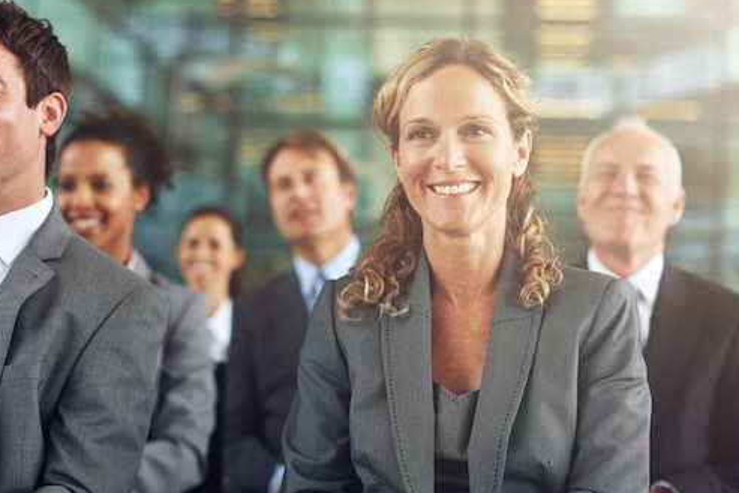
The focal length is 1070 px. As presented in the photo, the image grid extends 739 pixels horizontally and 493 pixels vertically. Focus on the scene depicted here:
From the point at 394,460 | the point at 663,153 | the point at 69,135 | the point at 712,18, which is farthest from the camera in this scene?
the point at 712,18

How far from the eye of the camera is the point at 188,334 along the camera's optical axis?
10.3 ft

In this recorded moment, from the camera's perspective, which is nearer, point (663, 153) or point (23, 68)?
point (23, 68)

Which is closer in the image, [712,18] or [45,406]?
[45,406]

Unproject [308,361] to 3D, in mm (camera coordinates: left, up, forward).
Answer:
(113, -212, 1959)

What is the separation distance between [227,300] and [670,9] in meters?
4.29

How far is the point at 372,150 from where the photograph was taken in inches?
256

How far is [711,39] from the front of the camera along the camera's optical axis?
7.88m

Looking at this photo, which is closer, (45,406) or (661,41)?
(45,406)

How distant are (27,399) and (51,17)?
590cm

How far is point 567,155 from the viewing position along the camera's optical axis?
4.95 meters

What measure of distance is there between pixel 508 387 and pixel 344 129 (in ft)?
20.3

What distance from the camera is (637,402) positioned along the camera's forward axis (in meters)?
1.82

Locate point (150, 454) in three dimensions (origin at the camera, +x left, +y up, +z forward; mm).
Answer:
(574, -546, 2787)

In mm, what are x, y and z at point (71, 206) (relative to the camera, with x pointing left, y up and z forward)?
(890, 121, 3167)

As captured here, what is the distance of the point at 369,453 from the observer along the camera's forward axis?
184cm

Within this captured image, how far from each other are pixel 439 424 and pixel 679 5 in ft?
21.4

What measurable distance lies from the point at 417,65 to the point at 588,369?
0.60m

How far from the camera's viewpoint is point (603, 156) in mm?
2625

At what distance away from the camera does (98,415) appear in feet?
6.56

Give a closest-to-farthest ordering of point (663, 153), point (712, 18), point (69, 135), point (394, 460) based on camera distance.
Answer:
point (394, 460), point (663, 153), point (69, 135), point (712, 18)

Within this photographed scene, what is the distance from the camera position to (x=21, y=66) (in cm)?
209

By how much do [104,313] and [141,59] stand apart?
22.3 feet
